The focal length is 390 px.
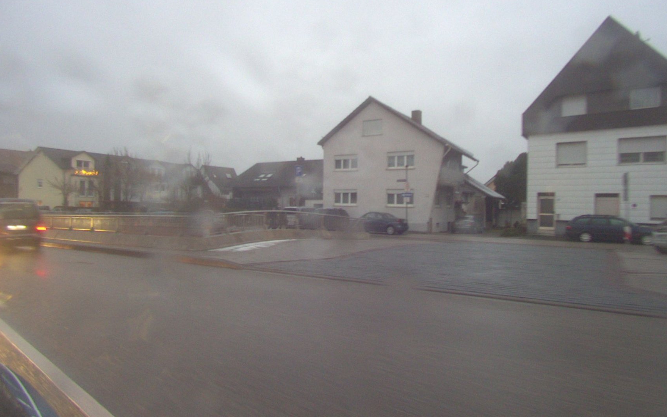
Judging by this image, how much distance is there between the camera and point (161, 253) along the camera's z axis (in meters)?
11.5

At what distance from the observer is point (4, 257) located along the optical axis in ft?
39.2

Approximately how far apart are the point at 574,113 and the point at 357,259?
21.1 m

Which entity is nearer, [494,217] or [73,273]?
[73,273]

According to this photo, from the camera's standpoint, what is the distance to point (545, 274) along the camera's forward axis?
7.43 metres

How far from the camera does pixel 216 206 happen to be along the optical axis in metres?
42.5

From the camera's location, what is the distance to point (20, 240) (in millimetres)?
12251

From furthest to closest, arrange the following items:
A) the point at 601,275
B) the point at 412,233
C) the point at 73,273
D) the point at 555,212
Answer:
the point at 412,233 > the point at 555,212 > the point at 73,273 > the point at 601,275

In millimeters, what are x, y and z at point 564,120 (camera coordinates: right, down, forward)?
(14172, -5278, 23727)

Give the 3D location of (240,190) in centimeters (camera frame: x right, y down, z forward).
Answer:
(-1232, -235, 5179)

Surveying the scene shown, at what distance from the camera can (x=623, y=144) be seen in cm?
2228

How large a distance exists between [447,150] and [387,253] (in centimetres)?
2372

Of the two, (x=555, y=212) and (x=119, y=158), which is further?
(x=119, y=158)

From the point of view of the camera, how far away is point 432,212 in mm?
28536

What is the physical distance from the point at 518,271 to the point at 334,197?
2513 centimetres

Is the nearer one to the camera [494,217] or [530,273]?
[530,273]

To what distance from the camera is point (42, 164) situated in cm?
5413

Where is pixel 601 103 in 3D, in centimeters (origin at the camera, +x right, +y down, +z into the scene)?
(1580, -604, 2279)

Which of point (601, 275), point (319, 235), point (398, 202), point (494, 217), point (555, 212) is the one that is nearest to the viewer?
point (601, 275)

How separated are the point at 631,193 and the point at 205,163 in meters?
27.9

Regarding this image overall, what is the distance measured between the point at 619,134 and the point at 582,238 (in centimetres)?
654

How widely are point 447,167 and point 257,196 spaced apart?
28.6 metres

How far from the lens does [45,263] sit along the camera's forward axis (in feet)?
35.2
